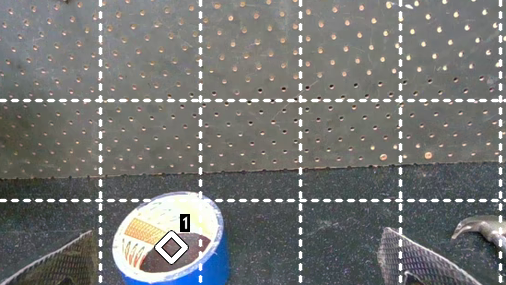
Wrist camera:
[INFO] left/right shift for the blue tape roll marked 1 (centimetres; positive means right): -6.6
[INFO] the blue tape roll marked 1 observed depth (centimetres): 28.8
